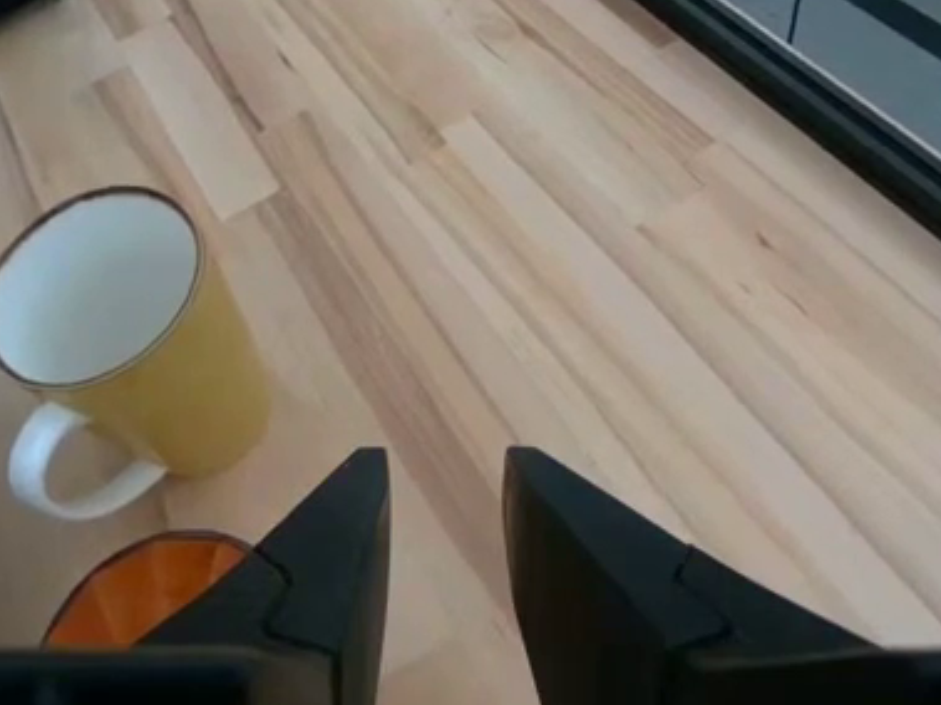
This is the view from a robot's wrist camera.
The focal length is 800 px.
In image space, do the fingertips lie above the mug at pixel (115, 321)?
No.

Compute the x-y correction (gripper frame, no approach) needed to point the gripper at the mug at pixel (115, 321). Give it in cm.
It's 11.8 centimetres to the left and 4.9 centimetres down.

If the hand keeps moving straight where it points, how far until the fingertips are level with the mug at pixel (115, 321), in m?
0.206 metres more.

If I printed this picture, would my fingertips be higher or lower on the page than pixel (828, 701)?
The fingertips are higher in the picture.

